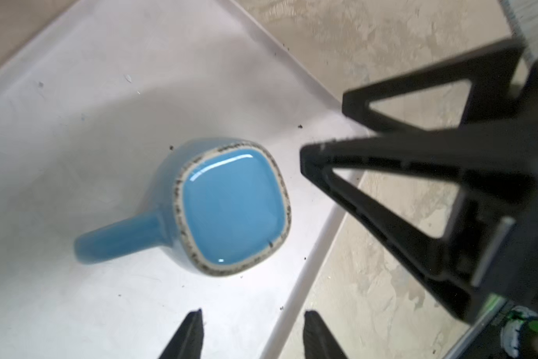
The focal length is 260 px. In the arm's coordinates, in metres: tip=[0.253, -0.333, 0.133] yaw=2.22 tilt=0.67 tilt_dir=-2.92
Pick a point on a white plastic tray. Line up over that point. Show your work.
White plastic tray: pixel (56, 168)
Spot straight below the gripper: (204, 241)
Offset right in the image ~ -0.103 m
Offset up in the image ~ 0.052 m
Image right, in the arm's axes = (cos(yaw), sin(yaw)) = (cos(2.22), sin(2.22)) = (-0.605, 0.797)
Image up, in the arm's axes = (-sin(yaw), cos(yaw)) = (-0.797, -0.605)
Move = offset right * image right + offset up * image up = -0.103 * (-0.605, 0.797) + 0.052 * (-0.797, -0.605) = (0.021, -0.114) m
Target = tip + move = (0.253, -0.333) + (0.021, -0.114) = (0.274, -0.447) m
Distance to move = sqrt(0.021**2 + (-0.114)**2) = 0.116 m
Lined up to begin with (within 0.02 m)? 0.116 >= 0.02, so no
